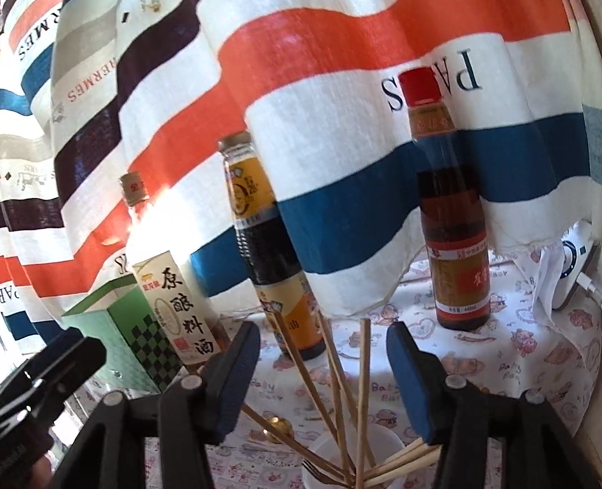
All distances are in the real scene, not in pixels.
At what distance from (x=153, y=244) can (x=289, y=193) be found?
0.547 ft

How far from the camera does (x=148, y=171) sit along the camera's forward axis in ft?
0.954

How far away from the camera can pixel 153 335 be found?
31.4cm

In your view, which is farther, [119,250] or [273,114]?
[119,250]

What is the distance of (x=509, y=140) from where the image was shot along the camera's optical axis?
0.163 metres

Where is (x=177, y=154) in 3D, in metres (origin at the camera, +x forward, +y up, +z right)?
(0.275, 0.098, -0.135)

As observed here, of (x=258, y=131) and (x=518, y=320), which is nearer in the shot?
(x=258, y=131)

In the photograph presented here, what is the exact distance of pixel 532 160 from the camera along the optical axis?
16.1 cm

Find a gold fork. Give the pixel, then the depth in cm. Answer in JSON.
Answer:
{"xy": [319, 471], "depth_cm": 19.7}

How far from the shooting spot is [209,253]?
1.048 feet

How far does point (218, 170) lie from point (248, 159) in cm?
5.1

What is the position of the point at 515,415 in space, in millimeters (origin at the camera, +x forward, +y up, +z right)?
(54, -51, 63)

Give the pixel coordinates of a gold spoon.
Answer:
(279, 427)

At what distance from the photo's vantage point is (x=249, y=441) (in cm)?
31.4

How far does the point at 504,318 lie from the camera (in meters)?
0.228

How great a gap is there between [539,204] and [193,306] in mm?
351

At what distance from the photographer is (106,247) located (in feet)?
1.244

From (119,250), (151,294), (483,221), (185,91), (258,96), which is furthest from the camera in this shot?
(119,250)

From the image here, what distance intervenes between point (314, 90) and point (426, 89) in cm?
10.2
